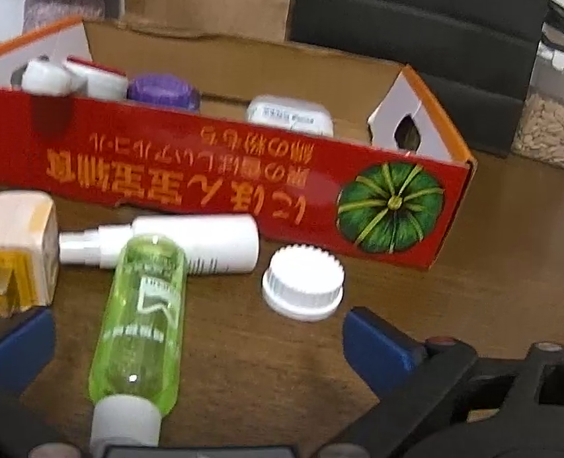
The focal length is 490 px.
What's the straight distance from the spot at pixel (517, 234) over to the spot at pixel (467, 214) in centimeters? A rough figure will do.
4 cm.
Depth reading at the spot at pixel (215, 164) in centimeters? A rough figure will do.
25 cm.
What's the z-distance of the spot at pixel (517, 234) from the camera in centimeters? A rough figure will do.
34 cm.
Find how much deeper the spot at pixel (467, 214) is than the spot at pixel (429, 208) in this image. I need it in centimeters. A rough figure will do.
10 cm.
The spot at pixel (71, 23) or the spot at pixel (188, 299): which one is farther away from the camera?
The spot at pixel (71, 23).
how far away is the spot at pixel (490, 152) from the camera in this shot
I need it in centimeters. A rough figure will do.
48 cm.
